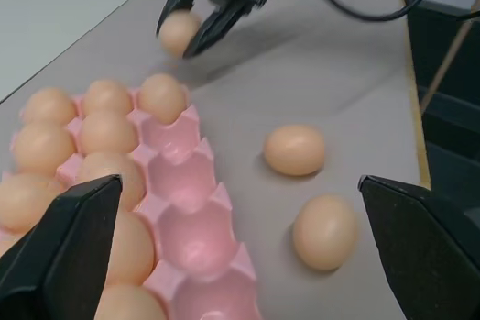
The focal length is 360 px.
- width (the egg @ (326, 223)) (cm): 4
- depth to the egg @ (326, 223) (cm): 20
